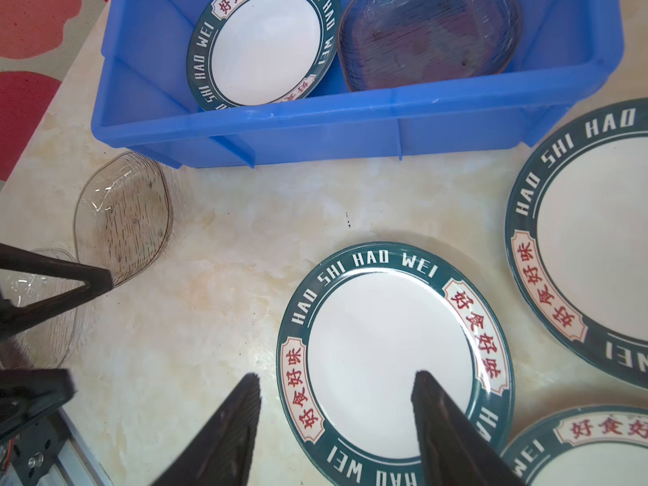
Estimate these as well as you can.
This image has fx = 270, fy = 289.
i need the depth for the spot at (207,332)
Approximately 11.4 in.
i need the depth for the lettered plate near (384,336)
Approximately 9.0 in.
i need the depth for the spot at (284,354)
Approximately 9.5 in.
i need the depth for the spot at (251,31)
Approximately 12.0 in.
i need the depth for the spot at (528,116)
Approximately 6.4 in.
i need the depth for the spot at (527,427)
Approximately 7.6 in.
